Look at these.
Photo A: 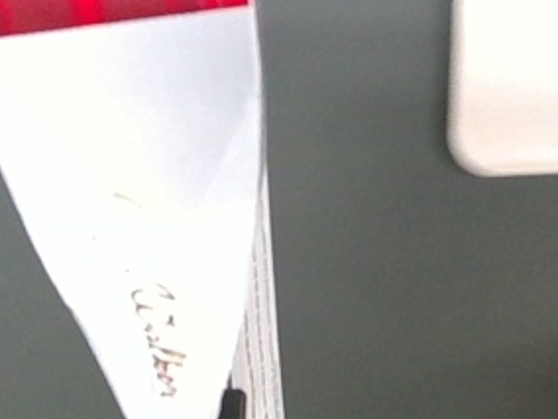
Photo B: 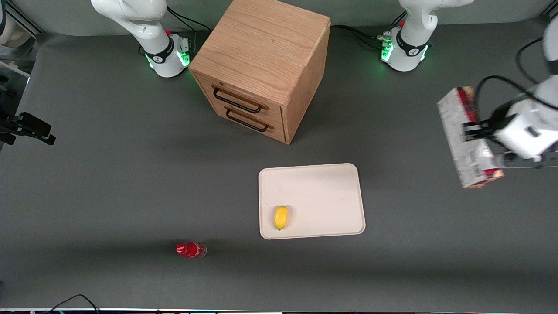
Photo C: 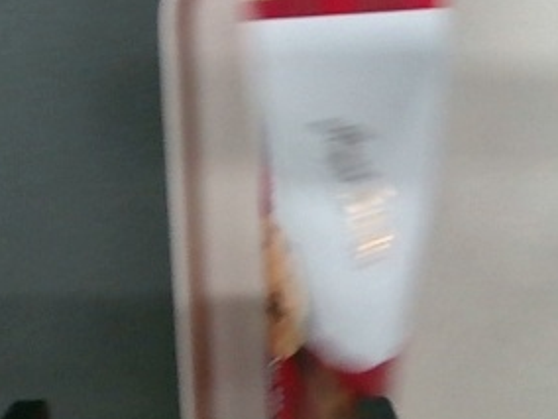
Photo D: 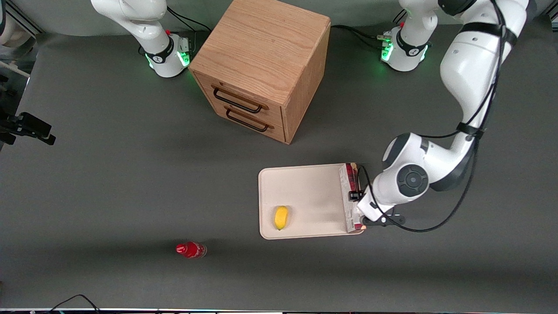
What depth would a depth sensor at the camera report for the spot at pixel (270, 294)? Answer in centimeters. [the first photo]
60.8 cm.
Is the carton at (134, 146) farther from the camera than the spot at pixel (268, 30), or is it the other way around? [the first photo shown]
The spot at pixel (268, 30).
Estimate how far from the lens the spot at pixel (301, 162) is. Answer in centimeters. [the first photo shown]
57.4 cm.
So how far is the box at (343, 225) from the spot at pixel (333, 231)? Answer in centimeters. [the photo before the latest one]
0.3 cm.
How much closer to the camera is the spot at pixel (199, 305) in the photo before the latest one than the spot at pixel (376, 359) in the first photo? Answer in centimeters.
37.3 cm.
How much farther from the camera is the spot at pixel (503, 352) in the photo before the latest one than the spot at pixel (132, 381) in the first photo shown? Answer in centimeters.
15.5 cm.
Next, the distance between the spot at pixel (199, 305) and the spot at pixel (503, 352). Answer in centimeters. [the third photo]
11.3 cm.
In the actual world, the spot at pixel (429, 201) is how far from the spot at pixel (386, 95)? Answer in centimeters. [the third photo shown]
6.5 cm.
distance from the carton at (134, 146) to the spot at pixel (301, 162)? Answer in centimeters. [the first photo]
44.8 cm.
